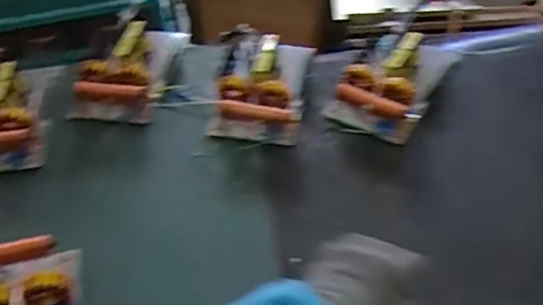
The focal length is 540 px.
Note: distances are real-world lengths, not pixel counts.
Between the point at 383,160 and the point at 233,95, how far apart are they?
0.235 metres

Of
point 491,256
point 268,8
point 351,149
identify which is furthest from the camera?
point 268,8

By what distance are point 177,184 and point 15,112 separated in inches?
10.05

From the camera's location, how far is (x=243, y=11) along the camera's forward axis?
1.185 metres

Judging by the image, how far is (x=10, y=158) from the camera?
73.8 cm

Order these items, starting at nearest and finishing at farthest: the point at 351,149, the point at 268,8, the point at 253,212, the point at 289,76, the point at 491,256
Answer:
the point at 491,256 → the point at 253,212 → the point at 351,149 → the point at 289,76 → the point at 268,8

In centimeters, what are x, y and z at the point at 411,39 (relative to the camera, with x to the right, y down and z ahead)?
(21.6, -17.4, 83.0)

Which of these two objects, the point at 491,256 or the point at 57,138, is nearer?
the point at 491,256

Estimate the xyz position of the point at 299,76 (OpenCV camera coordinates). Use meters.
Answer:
(0.046, -0.123, 0.869)

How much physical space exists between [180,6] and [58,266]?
1378 mm

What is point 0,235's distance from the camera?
64.7 centimetres

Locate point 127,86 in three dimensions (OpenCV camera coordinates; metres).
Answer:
(-0.216, -0.099, 0.806)

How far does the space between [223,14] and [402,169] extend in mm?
645

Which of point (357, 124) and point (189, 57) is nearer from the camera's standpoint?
point (357, 124)

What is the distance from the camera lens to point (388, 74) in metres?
0.814

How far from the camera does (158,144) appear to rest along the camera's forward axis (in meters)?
0.769

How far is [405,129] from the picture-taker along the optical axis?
77.0cm

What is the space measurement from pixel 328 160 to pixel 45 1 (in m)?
1.287

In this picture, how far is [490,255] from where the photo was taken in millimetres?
587

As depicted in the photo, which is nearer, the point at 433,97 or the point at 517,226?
the point at 517,226

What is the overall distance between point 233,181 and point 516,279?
1.172 feet

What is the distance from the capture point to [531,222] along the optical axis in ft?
2.026

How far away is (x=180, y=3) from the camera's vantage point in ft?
6.054
